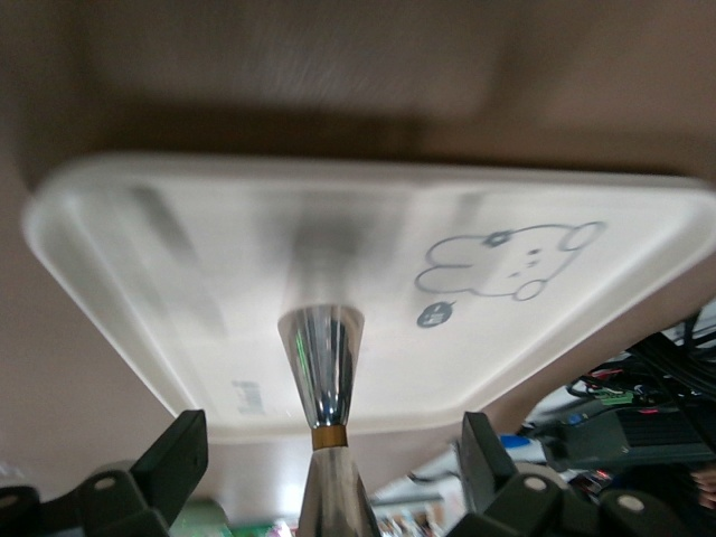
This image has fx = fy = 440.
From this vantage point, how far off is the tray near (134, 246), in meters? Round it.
0.14 meters
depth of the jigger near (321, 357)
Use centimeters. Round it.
19 centimeters
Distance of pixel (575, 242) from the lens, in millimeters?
166 millimeters
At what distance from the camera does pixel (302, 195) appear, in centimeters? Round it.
13 centimeters
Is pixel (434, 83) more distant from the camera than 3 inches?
Yes
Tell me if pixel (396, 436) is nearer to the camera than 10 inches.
No
